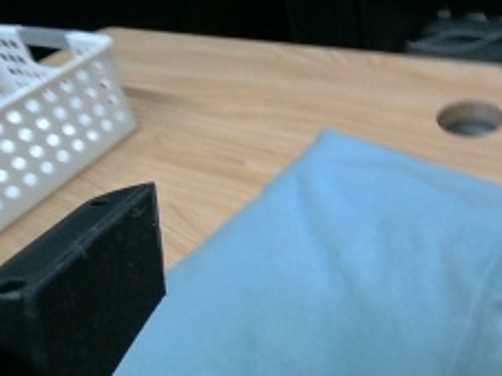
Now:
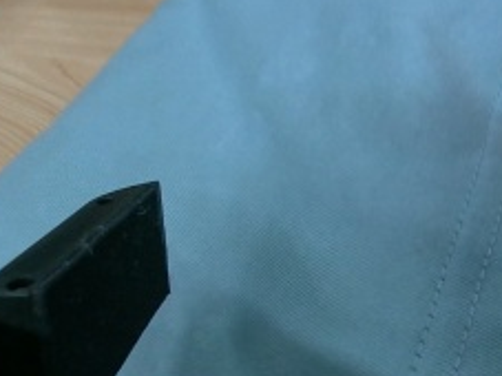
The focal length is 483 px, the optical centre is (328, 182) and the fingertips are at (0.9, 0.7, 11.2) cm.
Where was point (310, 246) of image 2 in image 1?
[373, 354]
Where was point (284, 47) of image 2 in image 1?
[357, 237]
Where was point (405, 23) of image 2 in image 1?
[429, 239]
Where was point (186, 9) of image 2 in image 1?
[287, 197]
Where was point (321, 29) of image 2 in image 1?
[379, 231]
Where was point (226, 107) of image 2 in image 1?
[317, 266]
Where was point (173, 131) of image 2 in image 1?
[282, 277]
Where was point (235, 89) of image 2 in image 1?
[324, 257]
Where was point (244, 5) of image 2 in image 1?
[330, 204]
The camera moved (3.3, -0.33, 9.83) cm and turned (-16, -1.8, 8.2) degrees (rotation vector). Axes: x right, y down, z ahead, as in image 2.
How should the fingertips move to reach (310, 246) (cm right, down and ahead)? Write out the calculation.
Match in image 1: (373, 354)
Lens distortion: small
With the camera's turn undone = (373, 354) rotated by (16, 1.8, -8.2) degrees = (399, 205)
Disparity in x = 399 - 310 = 89 px
Pixels from centre = 399 - 328 = 71 px
Depth = (focal length * move right - pixels from centre * move ahead) / disparity = (483 * 3.3 - 71 * 9.83) / 89 = (1593.9 - 697.93) / 89 = 895.97 / 89 = 10.1 cm
Right of the camera = (x - centre x) * depth / focal length = (310 - 328) * 10.1 / 483 = -0.4 cm
Down from the camera = (y - centre y) * depth / focal length = (246 - 182) * 10.1 / 483 = 1.3 cm
From the fingertips = (right, down, depth) - fingertips = (-0.4, 1.3, 10.1) - (0.9, 0.7, 11.2) = (-1.3, 0.6, -1.1) cm
Between the fingers? yes
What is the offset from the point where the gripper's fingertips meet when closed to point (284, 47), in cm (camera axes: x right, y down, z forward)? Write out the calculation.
Match in image 1: (357, 237)
Lens distortion: small
With the camera's turn undone = (357, 237) rotated by (16, 1.8, -8.2) degrees = (370, 96)
Disparity in x = 370 - 284 = 86 px
Pixels from centre = 370 - 328 = 42 px
Depth = (focal length * move right - pixels from centre * move ahead) / disparity = (483 * 3.3 - 42 * 9.83) / 86 = (1593.9 - 412.86) / 86 = 1181.04 / 86 = 13.7 cm
Right of the camera = (x - centre x) * depth / focal length = (284 - 328) * 13.7 / 483 = -1.2 cm
Down from the camera = (y - centre y) * depth / focal length = (47 - 182) * 13.7 / 483 = -3.8 cm
From the fingertips = (right, down, depth) - fingertips = (-1.2, -3.8, 13.7) - (0.9, 0.7, 11.2) = (-2.1, -4.5, 2.5) cm
Between the fingers? no
